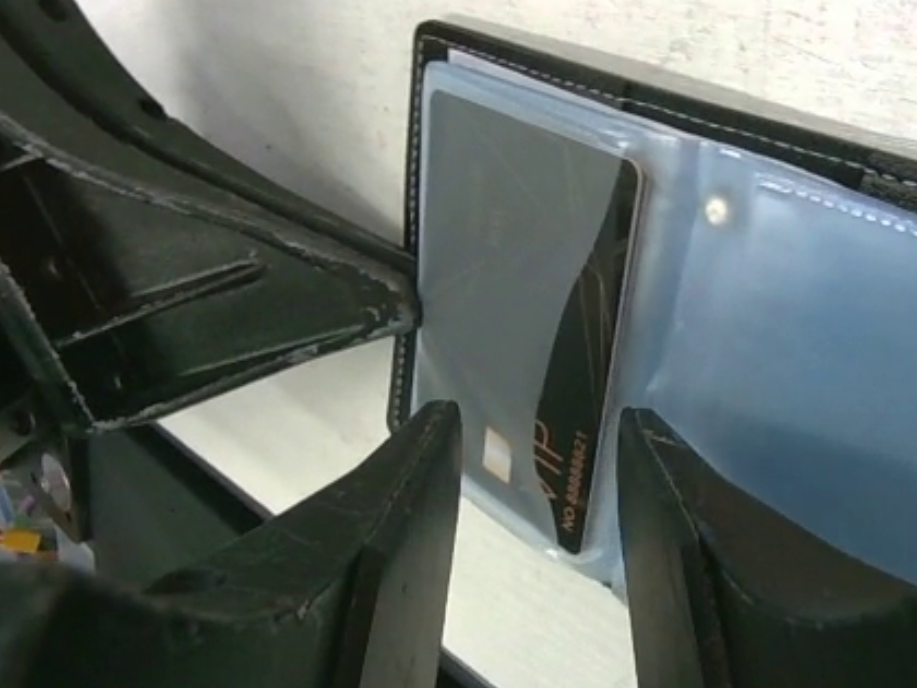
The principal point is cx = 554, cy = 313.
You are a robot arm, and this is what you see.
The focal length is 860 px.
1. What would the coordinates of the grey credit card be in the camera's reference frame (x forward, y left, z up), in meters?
(0.163, 0.005, 0.019)
